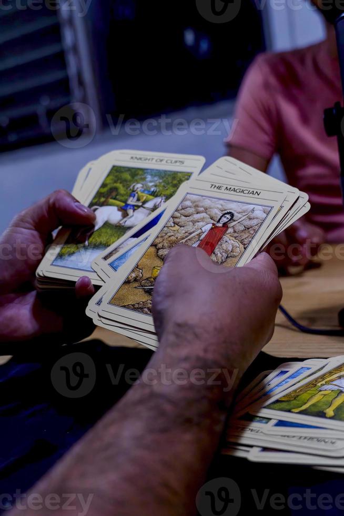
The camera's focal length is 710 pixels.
Operator: What depth would a depth sensor at the camera report for point (x=147, y=158) in centimeters? No need to be exact.
Robot: ~97 centimetres
Operator: Can you tell if the shirt sleeve is closer to the camera than point (x=248, y=404)? Return a boolean.
Robot: False
Operator: Point (x=236, y=3) vs point (x=37, y=399): how much deeper into the scene is the first in centimeters? No need to be exact.
Robot: ~101 centimetres
Operator: how far between the shirt sleeve at (x=256, y=112) and point (x=37, y=399)
(in centimeters) No need to be exact.
Robot: ~79 centimetres
